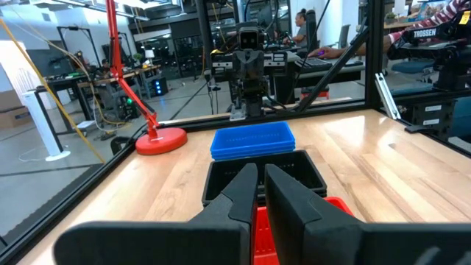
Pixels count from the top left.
(1) From the tips of the fingers, how far forward along the approach axis is the red basket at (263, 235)?
[A] 16.3 cm
[B] 11.0 cm
Solution: B
(2) Find the gripper displacement, left-right and up-down in the camera view, that aligns it with the red basket.
[A] right: 1.8 cm / down: 13.6 cm
[B] right: 1.8 cm / up: 13.6 cm
Solution: A
